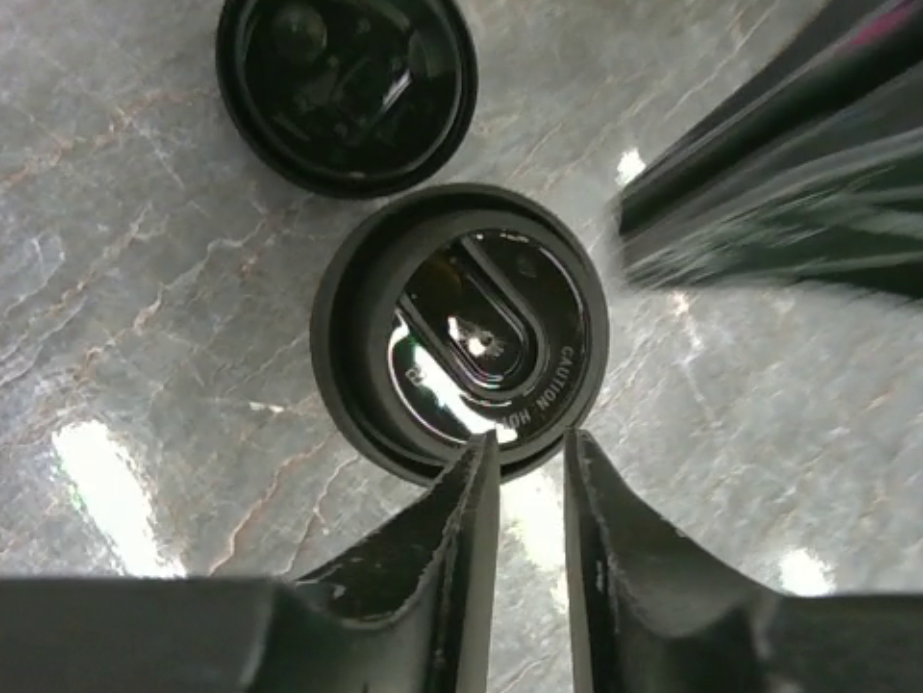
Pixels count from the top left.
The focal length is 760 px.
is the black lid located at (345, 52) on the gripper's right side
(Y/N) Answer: N
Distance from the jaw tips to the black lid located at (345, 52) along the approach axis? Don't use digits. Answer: eighteen centimetres
